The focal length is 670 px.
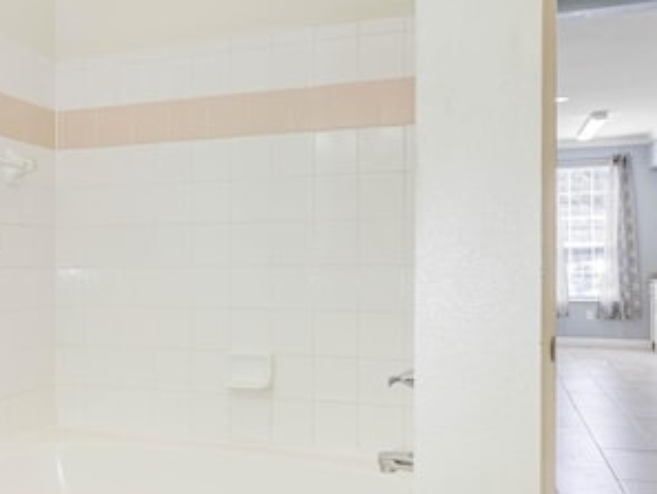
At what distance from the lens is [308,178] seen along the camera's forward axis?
2.24m

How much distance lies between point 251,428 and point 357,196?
873 mm

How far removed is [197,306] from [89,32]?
3.66 ft

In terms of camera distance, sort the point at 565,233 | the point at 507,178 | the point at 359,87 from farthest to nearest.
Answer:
the point at 565,233, the point at 359,87, the point at 507,178

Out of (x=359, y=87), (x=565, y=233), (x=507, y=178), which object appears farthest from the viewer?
(x=565, y=233)

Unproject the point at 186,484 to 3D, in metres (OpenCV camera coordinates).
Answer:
(-0.47, 0.78, 2.16)

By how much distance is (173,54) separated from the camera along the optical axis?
237 cm

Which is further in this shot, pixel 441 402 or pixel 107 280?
pixel 107 280

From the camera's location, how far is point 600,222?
8.51m

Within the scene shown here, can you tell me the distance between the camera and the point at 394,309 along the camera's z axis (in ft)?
7.11

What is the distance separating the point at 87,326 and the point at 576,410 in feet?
12.5

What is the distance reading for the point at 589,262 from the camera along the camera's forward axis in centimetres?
857

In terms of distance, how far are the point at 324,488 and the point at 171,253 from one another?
961 mm

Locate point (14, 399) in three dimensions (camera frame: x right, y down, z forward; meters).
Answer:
(-1.11, 0.54, 2.27)

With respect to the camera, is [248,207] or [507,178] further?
[248,207]

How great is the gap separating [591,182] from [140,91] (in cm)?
730

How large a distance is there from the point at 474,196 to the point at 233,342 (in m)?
1.43

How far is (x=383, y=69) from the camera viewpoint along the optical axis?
7.15ft

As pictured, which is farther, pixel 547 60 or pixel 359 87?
pixel 359 87

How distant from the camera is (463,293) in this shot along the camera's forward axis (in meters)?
1.06

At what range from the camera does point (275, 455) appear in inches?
85.2

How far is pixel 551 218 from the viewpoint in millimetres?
1137

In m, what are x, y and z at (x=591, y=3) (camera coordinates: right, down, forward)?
(1.31, -1.23, 3.56)
